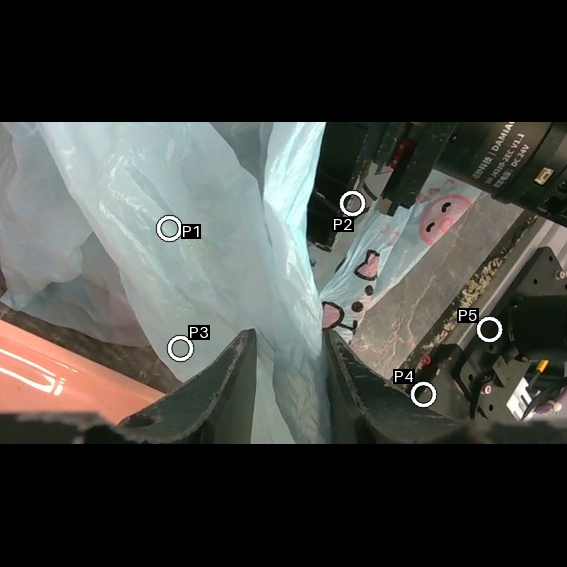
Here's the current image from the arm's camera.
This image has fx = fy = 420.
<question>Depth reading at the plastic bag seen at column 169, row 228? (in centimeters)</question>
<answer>15.3 cm</answer>
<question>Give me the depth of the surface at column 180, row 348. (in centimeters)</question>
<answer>16.2 cm</answer>
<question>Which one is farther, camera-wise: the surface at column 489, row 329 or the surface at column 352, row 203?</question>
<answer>The surface at column 489, row 329</answer>
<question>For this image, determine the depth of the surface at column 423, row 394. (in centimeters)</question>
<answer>36.2 cm</answer>
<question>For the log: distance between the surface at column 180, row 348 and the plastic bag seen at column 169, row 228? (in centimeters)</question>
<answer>4.6 cm</answer>
